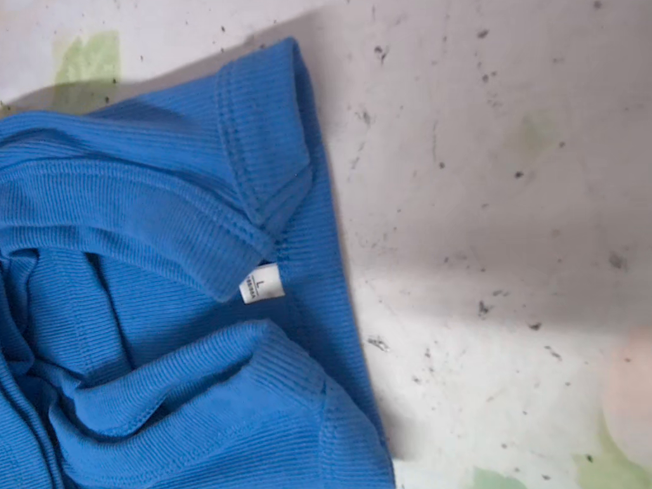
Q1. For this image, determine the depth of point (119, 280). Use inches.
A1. 7

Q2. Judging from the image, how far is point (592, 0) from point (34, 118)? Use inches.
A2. 7

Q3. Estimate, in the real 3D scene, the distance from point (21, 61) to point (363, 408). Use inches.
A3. 8

